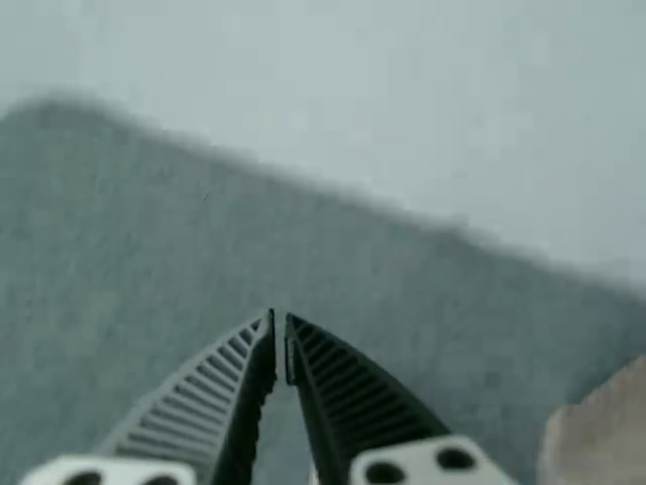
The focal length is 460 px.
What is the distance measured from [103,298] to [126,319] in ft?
0.09

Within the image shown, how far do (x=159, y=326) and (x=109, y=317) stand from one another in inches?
1.47

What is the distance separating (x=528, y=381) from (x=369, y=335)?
0.12 meters

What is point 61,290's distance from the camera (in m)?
0.35

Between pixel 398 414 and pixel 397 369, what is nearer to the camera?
pixel 398 414

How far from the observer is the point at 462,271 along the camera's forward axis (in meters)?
0.41

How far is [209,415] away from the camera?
86 mm

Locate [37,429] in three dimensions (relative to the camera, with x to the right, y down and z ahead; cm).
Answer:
(-17.4, 11.9, 28.9)

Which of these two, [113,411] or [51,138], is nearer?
[113,411]

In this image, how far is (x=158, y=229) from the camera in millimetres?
401

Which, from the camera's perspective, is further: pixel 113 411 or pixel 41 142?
pixel 41 142

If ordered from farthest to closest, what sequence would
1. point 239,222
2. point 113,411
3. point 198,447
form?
1. point 239,222
2. point 113,411
3. point 198,447

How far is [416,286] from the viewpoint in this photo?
39.4cm

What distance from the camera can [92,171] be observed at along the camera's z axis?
431 mm

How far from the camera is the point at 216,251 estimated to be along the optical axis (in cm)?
39.3

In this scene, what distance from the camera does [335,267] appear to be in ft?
1.31

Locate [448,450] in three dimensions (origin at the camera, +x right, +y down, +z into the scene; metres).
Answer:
(0.022, 0.035, 0.076)

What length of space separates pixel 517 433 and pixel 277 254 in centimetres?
22.8

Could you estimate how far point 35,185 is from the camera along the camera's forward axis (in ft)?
1.36

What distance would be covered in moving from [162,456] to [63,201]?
39.0 centimetres

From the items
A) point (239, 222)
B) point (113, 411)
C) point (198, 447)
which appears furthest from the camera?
point (239, 222)

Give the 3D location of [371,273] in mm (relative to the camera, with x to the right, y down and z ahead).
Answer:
(49, 29, 399)

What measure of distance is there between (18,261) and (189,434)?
356 millimetres
